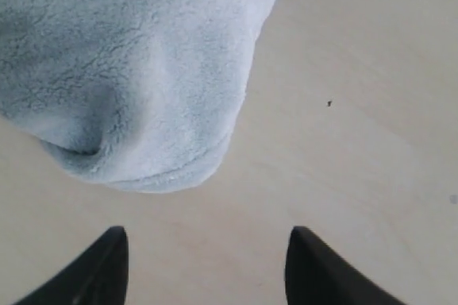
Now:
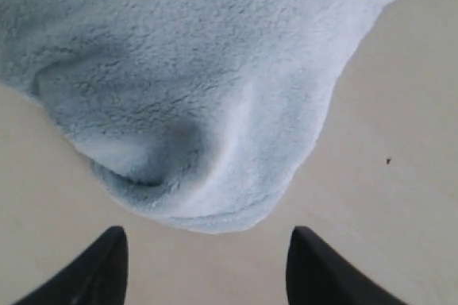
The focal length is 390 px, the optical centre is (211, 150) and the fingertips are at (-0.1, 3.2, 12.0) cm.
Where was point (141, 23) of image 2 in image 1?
out of view
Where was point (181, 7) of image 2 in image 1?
out of view
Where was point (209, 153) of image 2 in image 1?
[129, 112]
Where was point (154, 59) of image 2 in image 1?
[59, 28]
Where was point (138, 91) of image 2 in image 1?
[51, 61]
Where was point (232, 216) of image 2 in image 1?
[177, 173]
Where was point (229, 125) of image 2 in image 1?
[142, 83]
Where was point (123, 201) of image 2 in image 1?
[71, 171]
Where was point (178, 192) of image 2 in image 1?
[112, 154]
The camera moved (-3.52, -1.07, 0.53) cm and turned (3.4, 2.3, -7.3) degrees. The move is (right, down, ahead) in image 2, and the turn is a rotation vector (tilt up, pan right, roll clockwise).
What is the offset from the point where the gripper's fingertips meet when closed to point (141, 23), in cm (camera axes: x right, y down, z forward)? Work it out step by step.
Same point in image 1: out of view, so can't triangulate
Depth by eye ≈ 13.6 cm
Right of the camera = (x − centre x) × depth / focal length = (141 − 211) × 13.6 / 390 = -2.4 cm
Down from the camera = (y − centre y) × depth / focal length = (23 − 150) × 13.6 / 390 = -4.4 cm
Offset = (right, down, depth) − fingertips = (-2.4, -4.4, 13.6) − (-0.1, 3.2, 12.0) = (-2.3, -7.6, 1.6) cm
Would the fingertips close on that exact spot? no
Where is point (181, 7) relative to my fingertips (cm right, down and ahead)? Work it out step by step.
Same point in image 1: out of view, so can't triangulate
Depth by eye ≈ 13.5 cm
Right of the camera = (x − centre x) × depth / focal length = (181 − 211) × 13.5 / 390 = -1.0 cm
Down from the camera = (y − centre y) × depth / focal length = (7 − 150) × 13.5 / 390 = -5.0 cm
Offset = (right, down, depth) − fingertips = (-1.0, -5.0, 13.5) − (-0.1, 3.2, 12.0) = (-0.9, -8.2, 1.5) cm
Would the fingertips close on that exact spot? no
